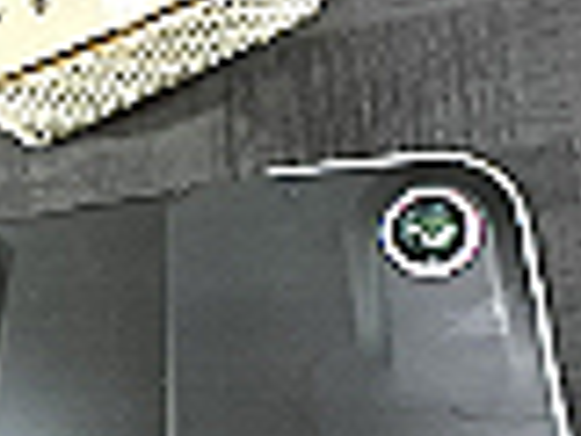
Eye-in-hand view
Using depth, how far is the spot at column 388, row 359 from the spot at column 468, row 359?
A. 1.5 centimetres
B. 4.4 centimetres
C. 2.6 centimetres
B. 4.4 centimetres
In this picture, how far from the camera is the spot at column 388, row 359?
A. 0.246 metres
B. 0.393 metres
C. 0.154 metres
B. 0.393 metres
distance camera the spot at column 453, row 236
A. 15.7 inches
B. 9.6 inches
A. 15.7 inches
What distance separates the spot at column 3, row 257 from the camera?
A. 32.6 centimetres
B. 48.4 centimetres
B. 48.4 centimetres
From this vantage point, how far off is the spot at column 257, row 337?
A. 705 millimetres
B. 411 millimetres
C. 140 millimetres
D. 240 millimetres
B. 411 millimetres
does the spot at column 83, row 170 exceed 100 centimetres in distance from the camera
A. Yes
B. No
B. No
